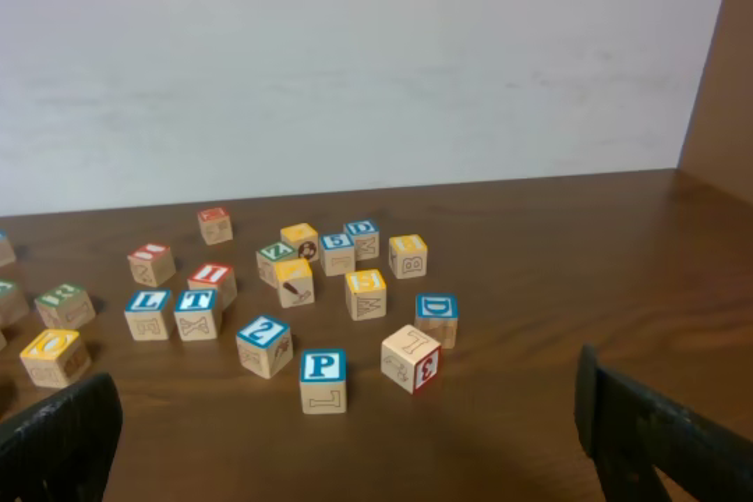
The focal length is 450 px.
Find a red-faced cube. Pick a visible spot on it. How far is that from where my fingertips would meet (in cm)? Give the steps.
Where the fingertips would meet: pixel (343, 415), depth ≈ 9.5 cm
Red-faced cube: pixel (412, 349), depth ≈ 30.9 cm
Ahead = object depth − fingertip depth = 30.9 − 9.5 = 21.4 cm
Right of the fingertips ≈ 4.6 cm
Down from the fingertips ≈ 3.4 cm
Straight-line distance = √(ahead² + right² + down²) = √(21.4² + 4.6² + 3.4²) = 22.2 cm
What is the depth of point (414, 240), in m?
0.435
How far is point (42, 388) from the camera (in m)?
0.332
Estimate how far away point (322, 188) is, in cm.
62.4
